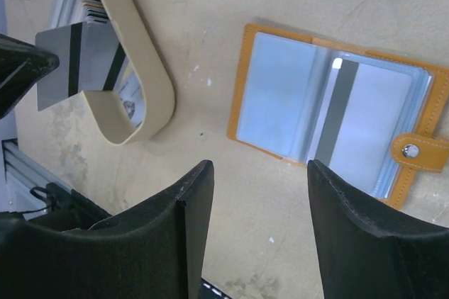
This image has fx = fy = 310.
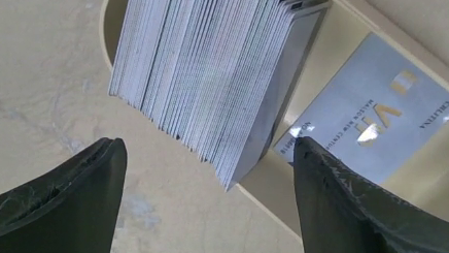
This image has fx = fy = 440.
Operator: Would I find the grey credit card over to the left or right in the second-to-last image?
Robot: left
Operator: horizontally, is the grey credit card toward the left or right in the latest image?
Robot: right
